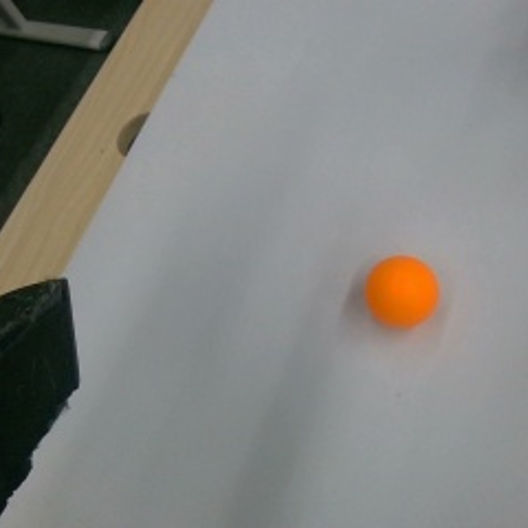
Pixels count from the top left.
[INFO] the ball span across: 42 millimetres
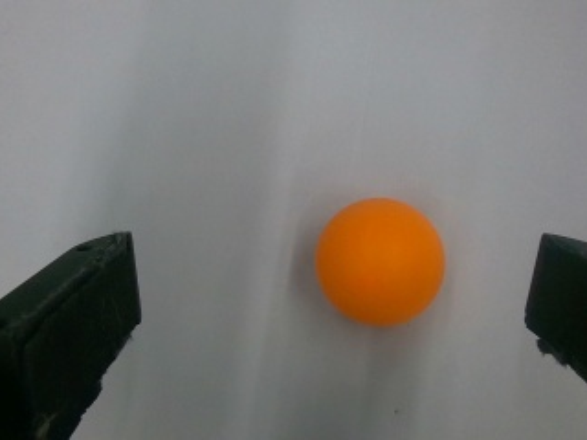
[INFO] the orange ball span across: 39 millimetres
